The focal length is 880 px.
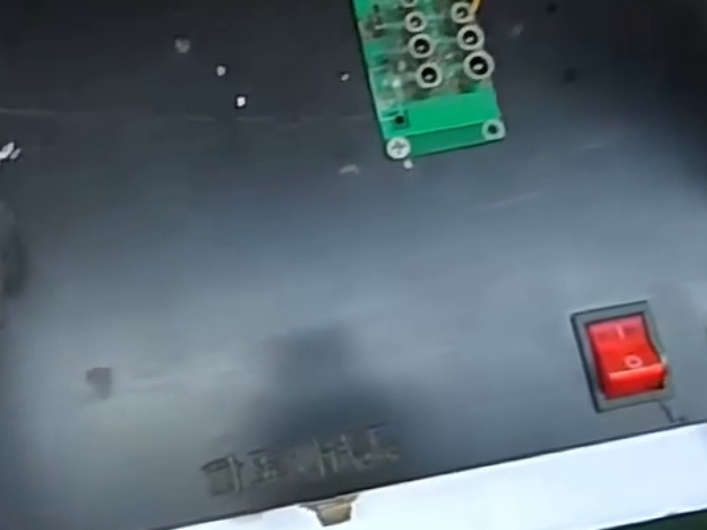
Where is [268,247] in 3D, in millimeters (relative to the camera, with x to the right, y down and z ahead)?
(-28, -6, 289)

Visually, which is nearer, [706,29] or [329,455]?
[329,455]

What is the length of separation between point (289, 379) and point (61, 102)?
0.400 ft

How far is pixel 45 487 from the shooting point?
0.275m

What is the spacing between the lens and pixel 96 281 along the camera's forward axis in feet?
0.930

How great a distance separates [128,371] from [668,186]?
7.49 inches

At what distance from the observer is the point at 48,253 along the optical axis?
0.925 feet

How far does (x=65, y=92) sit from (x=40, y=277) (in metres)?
0.065

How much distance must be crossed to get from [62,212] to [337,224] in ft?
0.297

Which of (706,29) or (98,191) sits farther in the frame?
(706,29)

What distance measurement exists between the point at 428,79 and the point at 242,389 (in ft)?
0.381

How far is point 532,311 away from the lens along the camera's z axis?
0.955ft

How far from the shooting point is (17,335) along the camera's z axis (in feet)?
0.912

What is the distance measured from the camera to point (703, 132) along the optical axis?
312 mm

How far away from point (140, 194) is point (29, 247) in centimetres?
4.0

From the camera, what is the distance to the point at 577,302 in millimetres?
294

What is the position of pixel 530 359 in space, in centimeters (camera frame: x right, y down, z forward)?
(5.5, 2.9, 28.8)

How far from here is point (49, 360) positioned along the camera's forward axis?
27.9 cm

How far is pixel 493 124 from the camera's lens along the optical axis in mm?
298

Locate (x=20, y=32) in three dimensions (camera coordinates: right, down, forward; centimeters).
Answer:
(-12.0, -8.4, 30.3)

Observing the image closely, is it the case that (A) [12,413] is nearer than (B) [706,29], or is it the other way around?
(A) [12,413]
